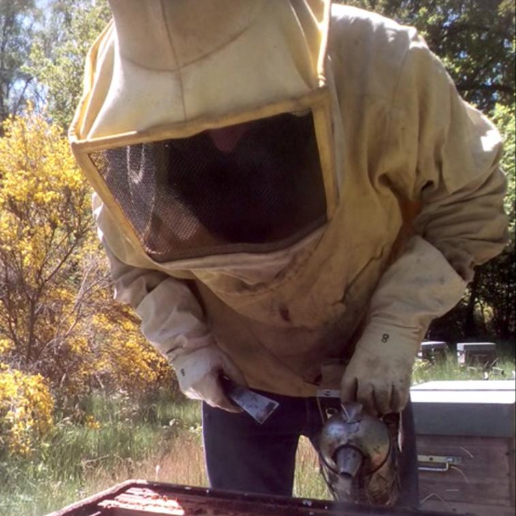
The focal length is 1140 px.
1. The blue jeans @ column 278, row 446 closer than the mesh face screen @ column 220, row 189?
no
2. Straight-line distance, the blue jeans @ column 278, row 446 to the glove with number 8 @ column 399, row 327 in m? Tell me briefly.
0.47 m or so.
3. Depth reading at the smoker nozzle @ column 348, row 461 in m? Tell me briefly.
Close to 1.70 m.
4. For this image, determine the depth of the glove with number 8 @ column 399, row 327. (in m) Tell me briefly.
Around 1.86 m.
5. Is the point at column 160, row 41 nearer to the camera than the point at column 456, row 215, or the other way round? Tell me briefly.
Looks like the point at column 160, row 41.
